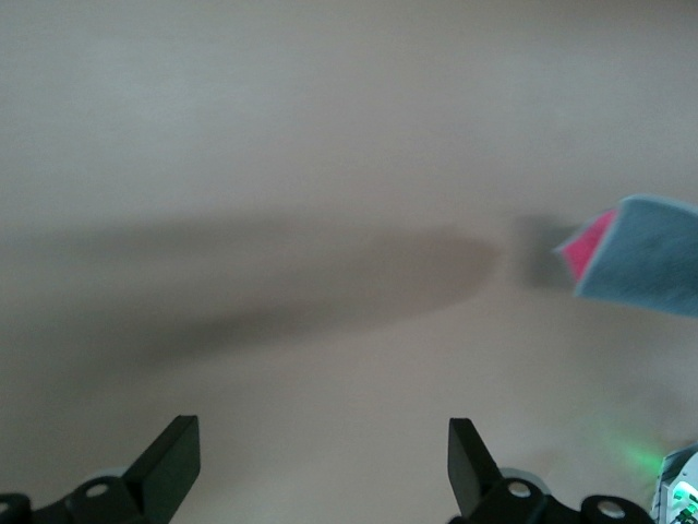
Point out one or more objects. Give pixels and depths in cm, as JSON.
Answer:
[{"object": "towel", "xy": [637, 255], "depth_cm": 42.7}]

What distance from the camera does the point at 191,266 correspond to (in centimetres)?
40.4

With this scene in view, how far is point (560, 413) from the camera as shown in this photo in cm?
68.1

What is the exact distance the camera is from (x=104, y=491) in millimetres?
103

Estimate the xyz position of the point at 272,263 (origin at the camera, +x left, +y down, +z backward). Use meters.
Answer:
(0.082, -0.003, -0.434)

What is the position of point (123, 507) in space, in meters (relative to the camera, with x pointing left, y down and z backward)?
(0.053, 0.056, -0.098)

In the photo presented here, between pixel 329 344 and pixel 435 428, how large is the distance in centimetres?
21.7

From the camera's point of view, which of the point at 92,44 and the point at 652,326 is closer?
the point at 92,44

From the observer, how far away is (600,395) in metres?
0.71

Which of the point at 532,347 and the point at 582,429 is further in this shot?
the point at 582,429

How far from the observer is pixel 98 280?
37.6 cm

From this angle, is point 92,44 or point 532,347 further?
point 532,347

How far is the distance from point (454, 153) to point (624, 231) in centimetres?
19.4

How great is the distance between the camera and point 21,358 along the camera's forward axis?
0.37 metres

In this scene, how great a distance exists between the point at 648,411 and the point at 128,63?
3.157 ft

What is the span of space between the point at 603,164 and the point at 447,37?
0.30m

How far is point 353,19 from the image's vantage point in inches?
15.95

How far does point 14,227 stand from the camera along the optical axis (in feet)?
1.13
